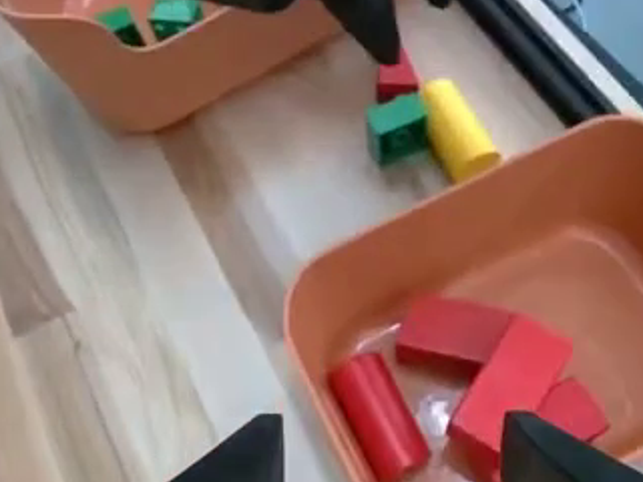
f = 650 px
Would turning the camera left swing it toward or away from the orange bin at 599,237?
Answer:
away from
To get the red block at 451,328 out of the picture by the shortest sideways route, do I slide it right or left?
Answer:
right
If a waterline drawn on the image rose steadily from its bottom edge, which of the red block at 451,328 or the green block at 398,117 would it reach first?
Answer:
the red block
Which half of the photo, right or left, would you crop off to keep the red block at 451,328?
Answer:
left
